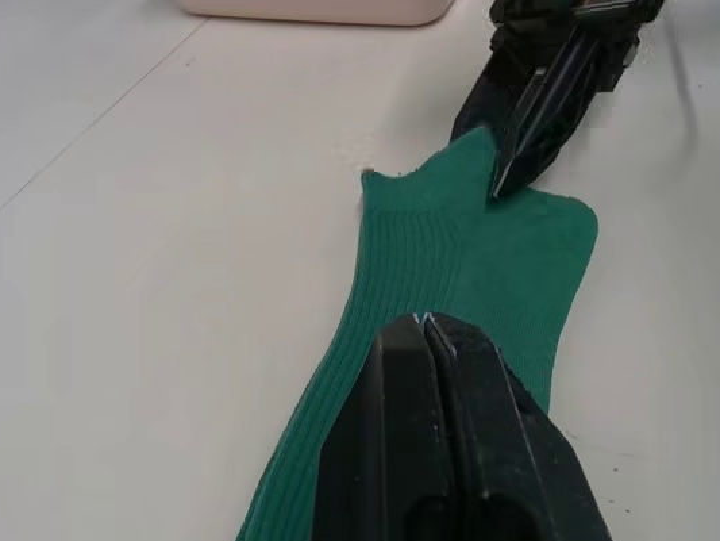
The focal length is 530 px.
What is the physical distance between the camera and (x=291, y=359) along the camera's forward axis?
19.4 centimetres

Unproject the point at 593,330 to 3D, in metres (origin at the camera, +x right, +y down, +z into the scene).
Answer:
(0.081, 0.021, 0.184)

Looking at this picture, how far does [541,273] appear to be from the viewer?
0.199 metres

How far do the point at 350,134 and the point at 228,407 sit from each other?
0.161 m

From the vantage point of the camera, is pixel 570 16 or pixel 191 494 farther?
pixel 570 16

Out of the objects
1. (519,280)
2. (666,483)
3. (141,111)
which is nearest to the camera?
(666,483)

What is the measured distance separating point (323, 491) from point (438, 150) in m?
0.216

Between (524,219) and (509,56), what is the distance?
92mm

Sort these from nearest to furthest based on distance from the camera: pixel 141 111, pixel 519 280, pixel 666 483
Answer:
pixel 666 483, pixel 519 280, pixel 141 111

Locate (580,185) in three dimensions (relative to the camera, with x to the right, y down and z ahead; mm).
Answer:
(95, -36, 229)

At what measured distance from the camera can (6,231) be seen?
0.270 m

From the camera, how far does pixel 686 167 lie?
23.1cm

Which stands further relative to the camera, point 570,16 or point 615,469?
point 570,16

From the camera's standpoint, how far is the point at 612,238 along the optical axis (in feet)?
0.686

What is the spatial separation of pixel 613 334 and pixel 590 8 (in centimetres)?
13.1

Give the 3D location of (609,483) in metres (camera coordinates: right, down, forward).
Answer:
(0.072, 0.062, 0.152)

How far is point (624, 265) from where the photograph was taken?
0.200m

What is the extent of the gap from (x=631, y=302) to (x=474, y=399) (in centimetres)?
15.0

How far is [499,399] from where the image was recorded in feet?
0.218

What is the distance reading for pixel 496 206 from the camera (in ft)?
0.730

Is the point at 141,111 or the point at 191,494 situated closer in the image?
the point at 191,494

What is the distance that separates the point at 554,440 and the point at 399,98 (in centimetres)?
26.8

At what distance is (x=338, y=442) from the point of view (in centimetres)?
7.0
